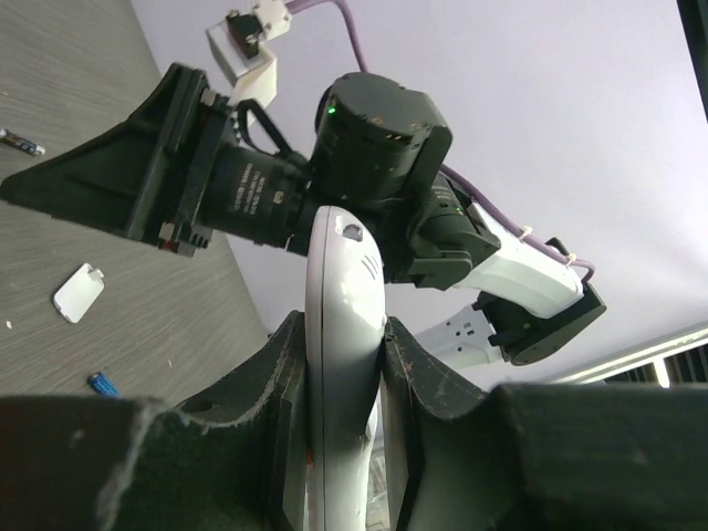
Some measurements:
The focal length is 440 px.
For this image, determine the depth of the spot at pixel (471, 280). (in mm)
approximately 347 millimetres
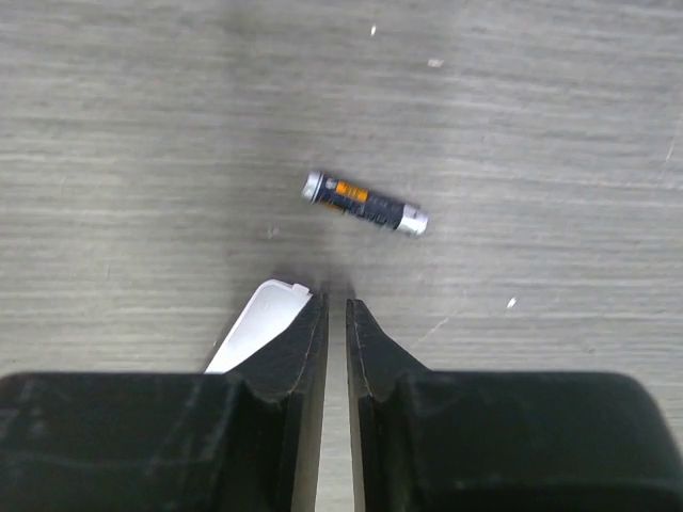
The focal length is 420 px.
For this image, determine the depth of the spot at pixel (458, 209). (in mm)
approximately 146 millimetres
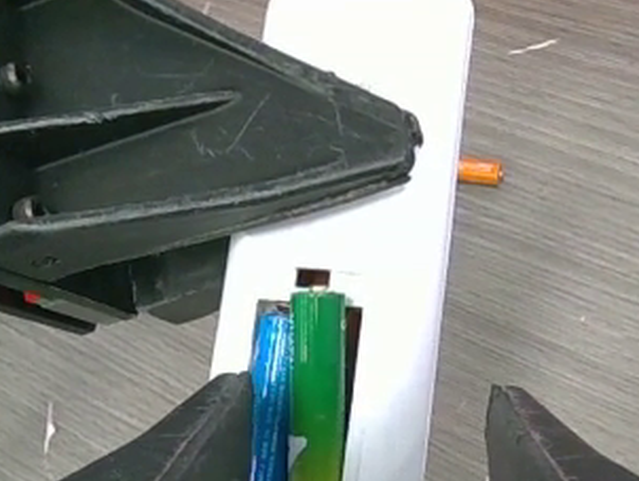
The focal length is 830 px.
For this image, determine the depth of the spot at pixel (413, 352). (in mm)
approximately 153 millimetres
